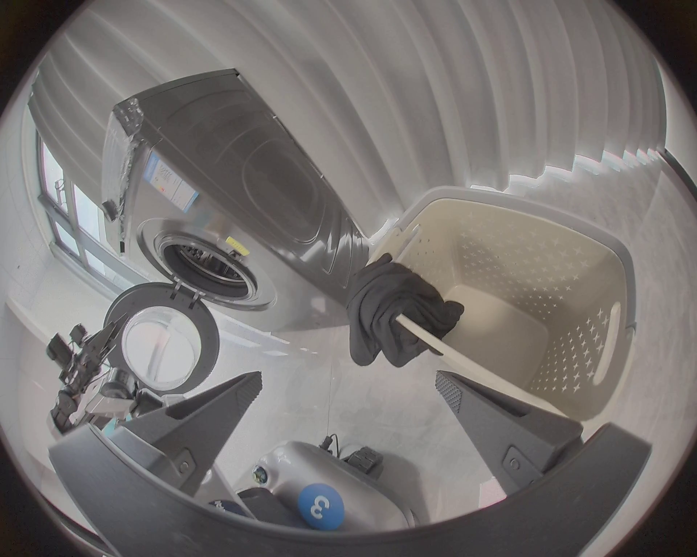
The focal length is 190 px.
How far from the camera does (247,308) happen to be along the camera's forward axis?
2.143 feet

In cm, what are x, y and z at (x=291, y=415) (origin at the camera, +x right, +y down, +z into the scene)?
(-22.2, 52.8, 60.8)

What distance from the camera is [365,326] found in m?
0.271

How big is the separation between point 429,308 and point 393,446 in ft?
1.362

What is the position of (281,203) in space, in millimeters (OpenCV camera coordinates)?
(-156, -173, 402)

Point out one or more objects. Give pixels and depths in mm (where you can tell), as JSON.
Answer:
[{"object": "black cloth", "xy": [385, 312], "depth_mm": 247}, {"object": "laundry basket", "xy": [529, 210]}]

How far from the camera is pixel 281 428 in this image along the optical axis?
0.594 meters

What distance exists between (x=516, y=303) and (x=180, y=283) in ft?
3.490

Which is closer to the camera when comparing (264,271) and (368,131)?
(264,271)

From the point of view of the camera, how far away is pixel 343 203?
2.298 feet

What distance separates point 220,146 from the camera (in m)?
0.271

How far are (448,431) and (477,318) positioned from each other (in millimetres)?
315

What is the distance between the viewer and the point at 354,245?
2.322 ft

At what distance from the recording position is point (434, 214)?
34.8cm

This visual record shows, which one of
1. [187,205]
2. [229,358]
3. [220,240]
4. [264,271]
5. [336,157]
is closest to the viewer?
[187,205]

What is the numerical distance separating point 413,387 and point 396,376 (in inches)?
2.41

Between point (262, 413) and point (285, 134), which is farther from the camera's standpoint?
point (262, 413)

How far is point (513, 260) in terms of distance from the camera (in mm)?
311
